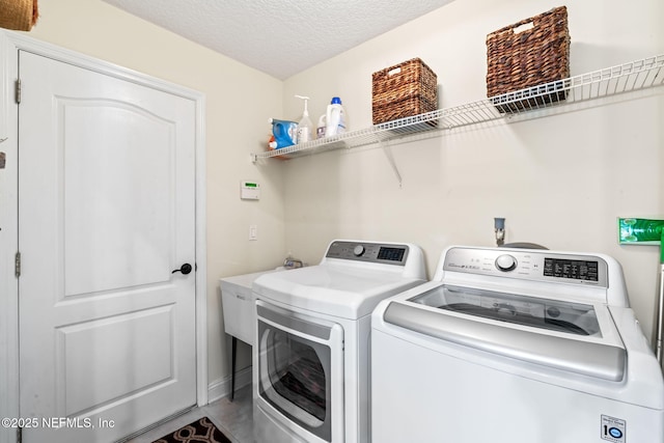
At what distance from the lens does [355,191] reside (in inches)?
83.0

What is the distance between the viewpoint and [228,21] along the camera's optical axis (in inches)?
72.1

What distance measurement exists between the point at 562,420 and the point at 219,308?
79.7 inches

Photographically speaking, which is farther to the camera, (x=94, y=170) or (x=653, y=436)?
(x=94, y=170)

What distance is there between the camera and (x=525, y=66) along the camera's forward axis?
1205 millimetres

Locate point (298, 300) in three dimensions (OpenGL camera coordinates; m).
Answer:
(-0.15, -0.34, -1.30)

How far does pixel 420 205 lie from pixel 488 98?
2.21 feet

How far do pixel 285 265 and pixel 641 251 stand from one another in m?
1.97

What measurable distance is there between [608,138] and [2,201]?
106 inches

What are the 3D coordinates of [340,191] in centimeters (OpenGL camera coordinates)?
(6, 22, -220)

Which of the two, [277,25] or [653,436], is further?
[277,25]

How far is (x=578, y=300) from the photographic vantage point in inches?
43.0

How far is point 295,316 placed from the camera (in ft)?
4.30

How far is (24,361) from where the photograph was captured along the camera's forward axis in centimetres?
146

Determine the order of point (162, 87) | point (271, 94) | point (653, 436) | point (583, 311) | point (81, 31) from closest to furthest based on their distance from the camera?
point (653, 436) < point (583, 311) < point (81, 31) < point (162, 87) < point (271, 94)

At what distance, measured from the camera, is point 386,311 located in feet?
3.51

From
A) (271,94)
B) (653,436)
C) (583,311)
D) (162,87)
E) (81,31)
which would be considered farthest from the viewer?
(271,94)

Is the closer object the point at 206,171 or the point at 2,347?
the point at 2,347

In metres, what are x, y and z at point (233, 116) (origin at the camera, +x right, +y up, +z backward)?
(-0.75, 0.80, -2.28)

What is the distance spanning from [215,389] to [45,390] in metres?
0.95

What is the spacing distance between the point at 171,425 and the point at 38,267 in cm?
122

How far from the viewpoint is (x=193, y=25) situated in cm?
188

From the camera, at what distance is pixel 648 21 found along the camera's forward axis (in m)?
1.17
